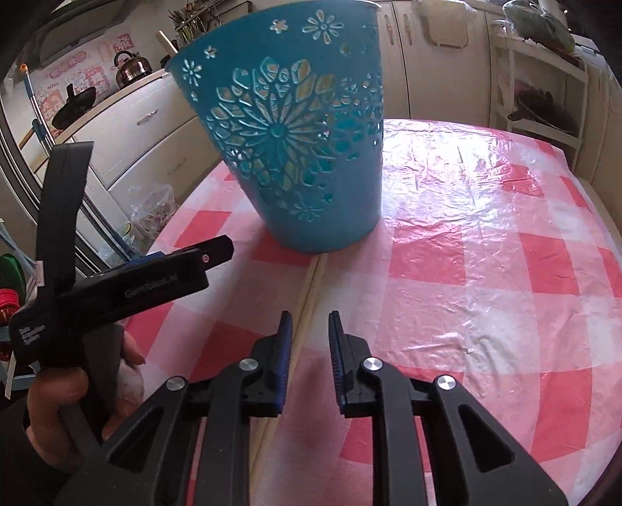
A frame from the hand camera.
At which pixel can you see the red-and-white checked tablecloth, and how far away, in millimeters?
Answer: (467,249), 149 millimeters
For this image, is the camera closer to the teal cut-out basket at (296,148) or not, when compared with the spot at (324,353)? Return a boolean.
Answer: True
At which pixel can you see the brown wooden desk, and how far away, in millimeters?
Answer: Not visible.
